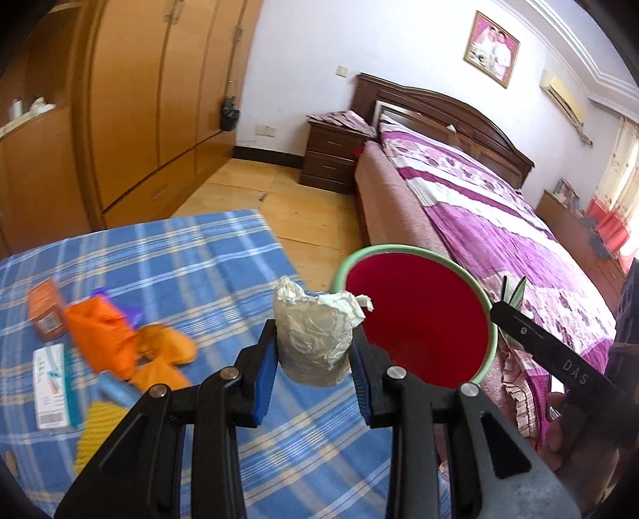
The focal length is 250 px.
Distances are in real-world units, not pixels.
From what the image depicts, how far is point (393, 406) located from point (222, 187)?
1.773 m

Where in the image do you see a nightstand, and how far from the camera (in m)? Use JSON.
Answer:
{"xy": [332, 156], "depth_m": 1.694}

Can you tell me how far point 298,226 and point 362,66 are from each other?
145.3 cm

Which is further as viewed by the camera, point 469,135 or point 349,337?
point 469,135

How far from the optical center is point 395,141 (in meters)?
1.526

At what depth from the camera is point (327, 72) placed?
5.015ft

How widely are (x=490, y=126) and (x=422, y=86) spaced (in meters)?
0.794

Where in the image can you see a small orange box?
(46, 311)

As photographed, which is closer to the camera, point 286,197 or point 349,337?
point 349,337

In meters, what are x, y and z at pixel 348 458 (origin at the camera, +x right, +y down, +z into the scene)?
(0.028, 0.167, 0.162)

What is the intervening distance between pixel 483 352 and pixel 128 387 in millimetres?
411

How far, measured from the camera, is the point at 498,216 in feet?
3.403

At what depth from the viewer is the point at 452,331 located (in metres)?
0.356

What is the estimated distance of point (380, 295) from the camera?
1.376ft

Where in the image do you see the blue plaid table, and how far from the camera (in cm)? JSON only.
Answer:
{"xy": [180, 256], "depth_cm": 29.3}

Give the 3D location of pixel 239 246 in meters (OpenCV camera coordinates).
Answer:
(-0.110, -0.026, 0.336)

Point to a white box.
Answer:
[50, 387]

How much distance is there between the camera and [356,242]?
4.722 feet

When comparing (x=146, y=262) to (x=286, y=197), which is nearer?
(x=146, y=262)

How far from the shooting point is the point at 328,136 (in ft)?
5.222

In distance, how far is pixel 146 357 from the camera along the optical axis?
175 millimetres
